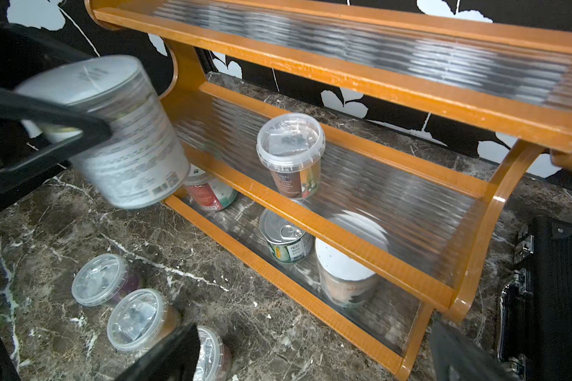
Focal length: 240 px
Operator: Looking at the image, is the tomato-labelled jar @ column 212, row 194 situated on the gripper's left or right?
Robot: Left
Operator: Along the approach vector, what's the offset from the TCP to the tomato-labelled jar @ column 212, row 194 (centimetres)?
Robot: 31.4 centimeters
Operator: fingertips—the white-lidded jar @ column 291, row 141 distance (centimetres)?
Robot: 18.2 centimeters
